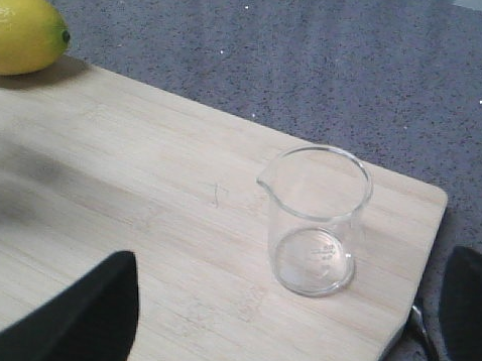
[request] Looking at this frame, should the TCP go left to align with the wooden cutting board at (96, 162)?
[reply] yep
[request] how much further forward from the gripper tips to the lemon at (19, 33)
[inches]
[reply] 9.7 inches
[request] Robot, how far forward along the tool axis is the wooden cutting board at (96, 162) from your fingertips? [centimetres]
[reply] 19.1 centimetres
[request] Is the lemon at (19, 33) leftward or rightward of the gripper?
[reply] left
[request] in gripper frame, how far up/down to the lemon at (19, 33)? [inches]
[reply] up: 1.0 inches
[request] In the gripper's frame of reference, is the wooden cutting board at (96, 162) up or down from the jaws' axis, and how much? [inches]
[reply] down: 1.8 inches
